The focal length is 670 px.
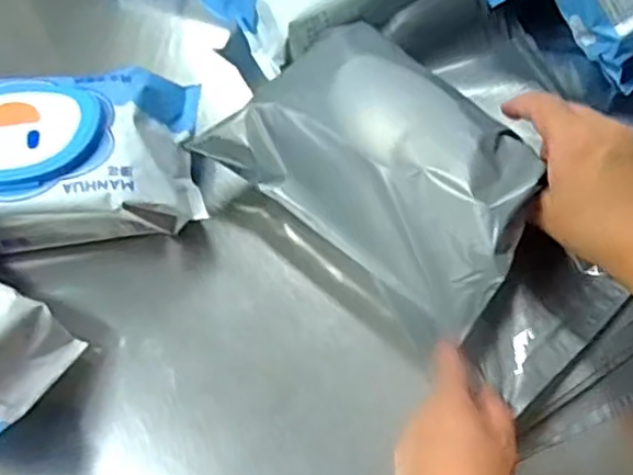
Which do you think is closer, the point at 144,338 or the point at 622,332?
the point at 622,332

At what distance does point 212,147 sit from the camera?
494mm

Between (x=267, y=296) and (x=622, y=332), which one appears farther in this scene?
(x=267, y=296)

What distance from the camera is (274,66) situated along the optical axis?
516mm

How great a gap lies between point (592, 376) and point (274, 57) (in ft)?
1.036

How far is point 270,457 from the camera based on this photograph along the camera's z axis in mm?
433

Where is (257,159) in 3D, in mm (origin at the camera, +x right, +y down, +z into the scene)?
(-35, -48, 479)

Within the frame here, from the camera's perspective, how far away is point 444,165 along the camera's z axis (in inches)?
16.46

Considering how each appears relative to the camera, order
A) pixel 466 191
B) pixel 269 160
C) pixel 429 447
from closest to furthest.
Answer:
pixel 429 447
pixel 466 191
pixel 269 160

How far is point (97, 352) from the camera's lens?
19.03 inches

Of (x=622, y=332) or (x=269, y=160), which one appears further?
(x=269, y=160)

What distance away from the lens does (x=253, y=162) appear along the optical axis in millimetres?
482

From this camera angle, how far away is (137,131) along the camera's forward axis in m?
0.482

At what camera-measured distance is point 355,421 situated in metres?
0.436

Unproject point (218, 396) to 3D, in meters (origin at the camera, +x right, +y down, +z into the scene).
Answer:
(-0.063, 0.110, 0.459)

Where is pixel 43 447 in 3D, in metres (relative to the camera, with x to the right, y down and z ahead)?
(-0.171, 0.137, 0.447)

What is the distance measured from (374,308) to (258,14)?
0.223m

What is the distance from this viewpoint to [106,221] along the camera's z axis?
48.8cm

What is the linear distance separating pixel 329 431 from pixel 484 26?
0.332 metres

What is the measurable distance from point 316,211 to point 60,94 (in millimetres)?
174

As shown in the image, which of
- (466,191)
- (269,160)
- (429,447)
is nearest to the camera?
(429,447)

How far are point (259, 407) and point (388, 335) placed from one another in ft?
0.329

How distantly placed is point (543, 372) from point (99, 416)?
11.59 inches
